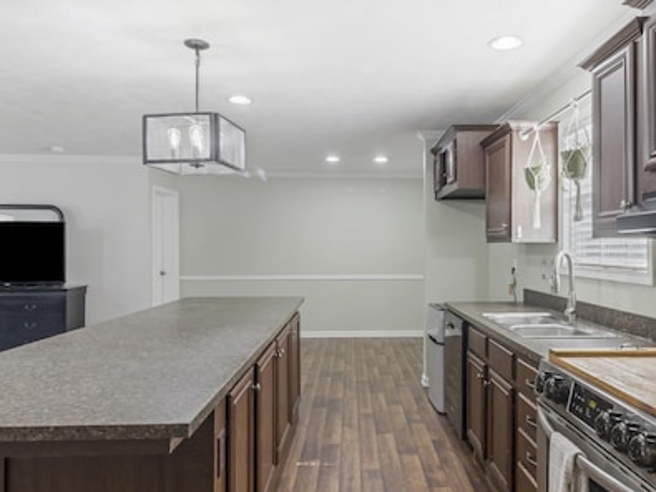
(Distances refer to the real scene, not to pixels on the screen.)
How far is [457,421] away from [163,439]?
2.75 m

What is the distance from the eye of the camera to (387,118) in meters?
4.50

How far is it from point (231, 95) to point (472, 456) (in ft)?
9.69

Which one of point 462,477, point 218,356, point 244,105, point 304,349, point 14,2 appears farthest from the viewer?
point 304,349

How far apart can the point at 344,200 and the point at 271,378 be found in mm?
5268

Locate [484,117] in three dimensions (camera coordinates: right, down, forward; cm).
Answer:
(132, -108, 440)

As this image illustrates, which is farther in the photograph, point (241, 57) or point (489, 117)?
point (489, 117)

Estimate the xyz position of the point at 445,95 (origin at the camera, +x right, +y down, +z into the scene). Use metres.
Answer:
(0.86, -1.08, 3.78)

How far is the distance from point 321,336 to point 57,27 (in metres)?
5.66

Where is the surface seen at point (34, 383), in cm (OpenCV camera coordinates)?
(-84, 40, 163)

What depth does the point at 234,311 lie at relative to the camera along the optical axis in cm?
345

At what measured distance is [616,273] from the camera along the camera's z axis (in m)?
2.61

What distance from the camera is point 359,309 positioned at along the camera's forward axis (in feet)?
25.6

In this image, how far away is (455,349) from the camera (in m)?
3.59

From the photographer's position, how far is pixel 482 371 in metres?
2.93

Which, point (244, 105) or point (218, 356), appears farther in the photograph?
point (244, 105)

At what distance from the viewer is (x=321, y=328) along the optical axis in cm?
780

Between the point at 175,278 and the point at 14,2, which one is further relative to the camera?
the point at 175,278

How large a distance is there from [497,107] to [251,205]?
14.8 ft

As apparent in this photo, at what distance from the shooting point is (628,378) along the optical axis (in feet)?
5.01

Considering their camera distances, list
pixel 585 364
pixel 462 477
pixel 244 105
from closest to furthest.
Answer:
pixel 585 364
pixel 462 477
pixel 244 105

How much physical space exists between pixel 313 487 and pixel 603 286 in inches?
76.8

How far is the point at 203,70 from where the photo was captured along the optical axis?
3423 mm
